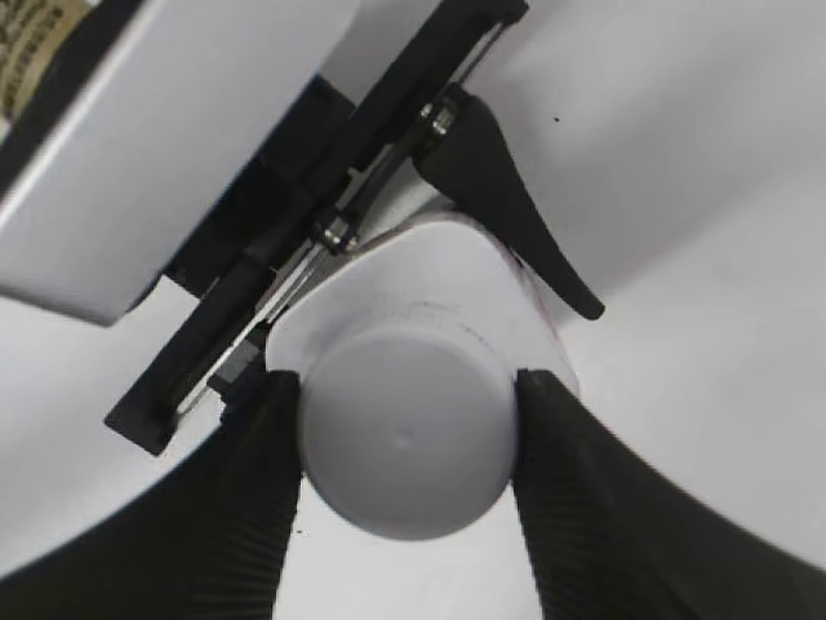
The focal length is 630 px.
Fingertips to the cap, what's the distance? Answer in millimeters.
17 mm
